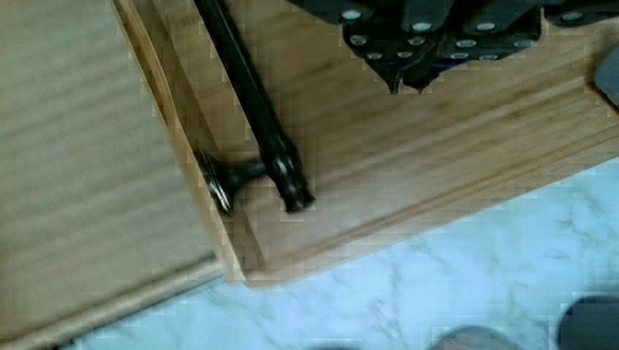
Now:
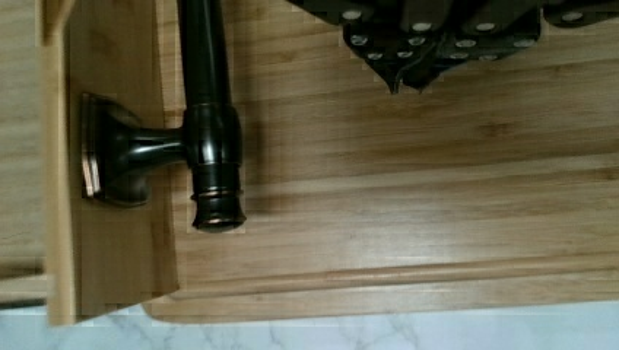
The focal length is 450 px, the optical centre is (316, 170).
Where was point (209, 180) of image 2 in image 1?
[287, 182]
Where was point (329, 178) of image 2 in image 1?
[347, 164]
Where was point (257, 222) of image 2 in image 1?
[308, 206]
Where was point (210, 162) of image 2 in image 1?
[285, 171]
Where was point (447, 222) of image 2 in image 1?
[429, 171]
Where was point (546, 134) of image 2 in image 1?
[473, 100]
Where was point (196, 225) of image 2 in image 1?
[288, 210]
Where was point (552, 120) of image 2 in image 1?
[474, 90]
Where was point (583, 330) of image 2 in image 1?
[527, 213]
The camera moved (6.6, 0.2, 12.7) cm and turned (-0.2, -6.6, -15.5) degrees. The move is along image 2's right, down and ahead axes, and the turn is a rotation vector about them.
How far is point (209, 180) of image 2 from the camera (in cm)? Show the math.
Match in image 1: (287, 182)
Lens distortion: small
Without the rotation = (287, 182) rotated by (0.2, 6.6, 15.5) degrees = (336, 179)
Shift in x = 336 - 209 = 127 px
Pixels from centre = 336 - 316 = 20 px
Depth = (focal length × move right - pixels from centre × move ahead) / shift = (450 × 6.6 - 20 × 12.7) / 127 = (2970 - 254) / 127 = 2716 / 127 = 21.4 cm
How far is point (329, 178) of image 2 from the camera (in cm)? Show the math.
Match in image 1: (347, 164)
Lens distortion: small
Without the rotation = (347, 164) rotated by (0.2, 6.6, 15.5) degrees = (400, 178)
Shift in x = 400 - 329 = 71 px
Pixels from centre = 400 - 316 = 84 px
Depth = (focal length × move right - pixels from centre × move ahead) / shift = (450 × 6.6 - 84 × 12.7) / 71 = (2970 - 1066.8) / 71 = 1903.2 / 71 = 26.8 cm
